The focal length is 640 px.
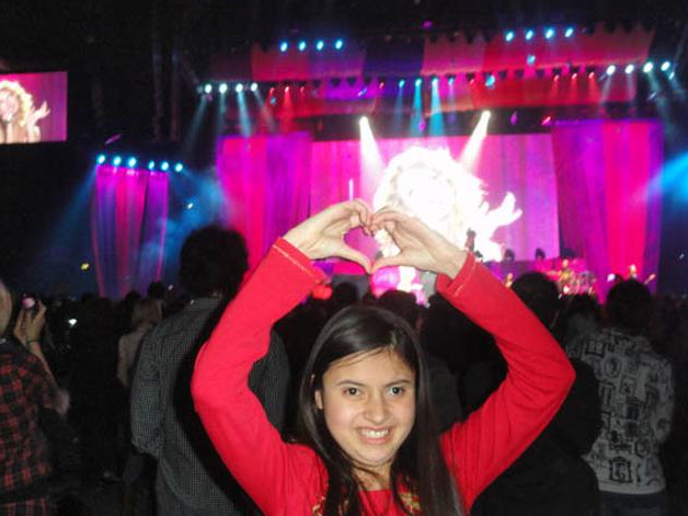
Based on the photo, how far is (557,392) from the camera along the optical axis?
4.73 ft

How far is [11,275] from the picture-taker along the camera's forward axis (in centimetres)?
1445

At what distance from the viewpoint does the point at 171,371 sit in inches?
100

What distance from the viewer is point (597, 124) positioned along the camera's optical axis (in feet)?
40.8

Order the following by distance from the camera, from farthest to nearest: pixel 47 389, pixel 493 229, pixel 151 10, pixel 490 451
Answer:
pixel 493 229 → pixel 151 10 → pixel 47 389 → pixel 490 451

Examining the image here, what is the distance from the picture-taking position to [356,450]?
1.42 meters

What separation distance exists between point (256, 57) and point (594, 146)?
664 centimetres

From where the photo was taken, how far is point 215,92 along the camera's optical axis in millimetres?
12594

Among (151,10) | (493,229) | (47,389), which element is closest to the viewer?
(47,389)

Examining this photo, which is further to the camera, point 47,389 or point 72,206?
point 72,206

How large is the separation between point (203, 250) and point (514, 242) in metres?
10.4

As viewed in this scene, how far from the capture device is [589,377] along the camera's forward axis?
97.9 inches

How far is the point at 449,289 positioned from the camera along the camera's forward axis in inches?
54.7

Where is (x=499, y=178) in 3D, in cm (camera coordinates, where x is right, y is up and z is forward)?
(304, 156, 1258)

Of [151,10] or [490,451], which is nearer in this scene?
[490,451]

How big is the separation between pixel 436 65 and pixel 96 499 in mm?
8647

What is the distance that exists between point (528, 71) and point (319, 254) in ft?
36.7

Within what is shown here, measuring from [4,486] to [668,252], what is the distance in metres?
15.2

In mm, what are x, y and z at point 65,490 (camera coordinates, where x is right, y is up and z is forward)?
(-1849, -1541, 4276)

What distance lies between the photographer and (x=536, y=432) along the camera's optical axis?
1.51m

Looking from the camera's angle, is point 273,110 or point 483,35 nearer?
point 483,35

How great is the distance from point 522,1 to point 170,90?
20.1 feet

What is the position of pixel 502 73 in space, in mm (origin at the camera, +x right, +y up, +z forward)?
(2930, 3403, 11893)
